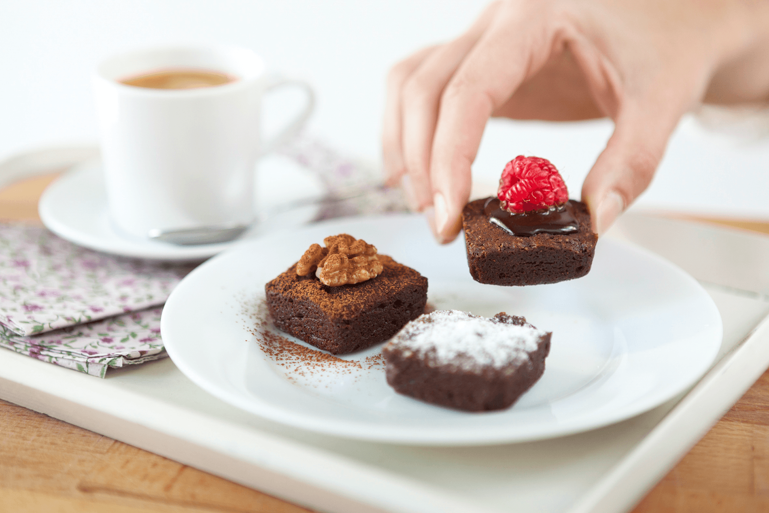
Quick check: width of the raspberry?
2.0 cm
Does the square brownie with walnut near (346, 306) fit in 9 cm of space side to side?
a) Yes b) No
a
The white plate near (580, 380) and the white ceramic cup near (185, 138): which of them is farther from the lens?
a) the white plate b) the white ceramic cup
b
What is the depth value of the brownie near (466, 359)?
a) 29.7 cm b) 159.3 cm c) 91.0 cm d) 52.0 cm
a
